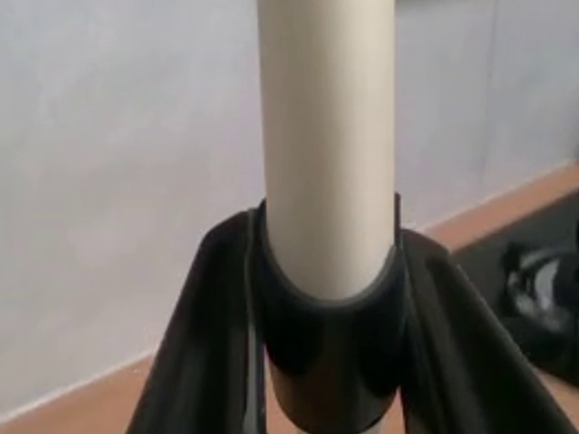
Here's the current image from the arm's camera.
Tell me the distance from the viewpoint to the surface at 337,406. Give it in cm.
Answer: 10.6
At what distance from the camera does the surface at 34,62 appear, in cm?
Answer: 59.8
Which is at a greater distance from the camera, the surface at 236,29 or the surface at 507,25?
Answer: surface at 507,25
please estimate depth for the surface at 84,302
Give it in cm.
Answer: 69.9
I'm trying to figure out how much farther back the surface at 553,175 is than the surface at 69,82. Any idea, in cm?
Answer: 41.9
